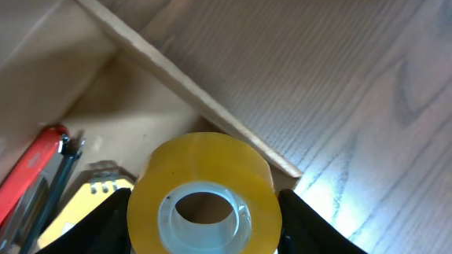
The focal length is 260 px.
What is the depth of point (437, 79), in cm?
23.7
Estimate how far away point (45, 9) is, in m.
0.106
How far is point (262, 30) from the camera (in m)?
0.218
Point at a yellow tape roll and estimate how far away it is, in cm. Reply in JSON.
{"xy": [204, 162], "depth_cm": 7.8}
